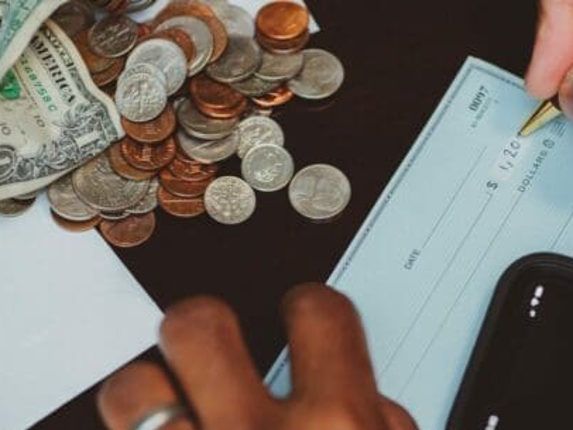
How big is the copper coin near x=129, y=230 along its longest side in inches? Leave out the unit.
0.7
Measure the straight-line distance from the blank check near x=474, y=231 to the copper coin near x=129, y=230. I need it in inches. Leave out the unit.
4.5
I'd like to know the width of the silver coin near x=106, y=186. I need it in inches. Leave out the unit.
0.9
Could you estimate how far the blank check is from the camera in inches? Leave out the unit.
17.5
